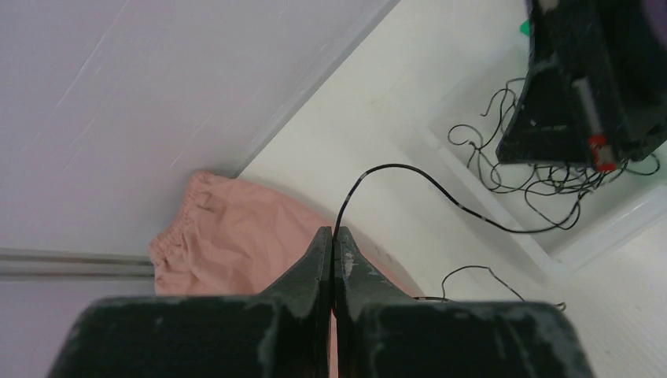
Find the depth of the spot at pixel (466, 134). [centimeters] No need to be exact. roughly 37 cm
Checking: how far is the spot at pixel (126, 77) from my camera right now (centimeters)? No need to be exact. roughly 37 cm
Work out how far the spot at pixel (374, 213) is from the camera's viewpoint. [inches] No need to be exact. roughly 16 in
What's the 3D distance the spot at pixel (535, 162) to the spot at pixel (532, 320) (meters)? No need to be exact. roughly 0.23 m
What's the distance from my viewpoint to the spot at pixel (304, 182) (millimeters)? roughly 467 mm
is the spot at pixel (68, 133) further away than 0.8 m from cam no
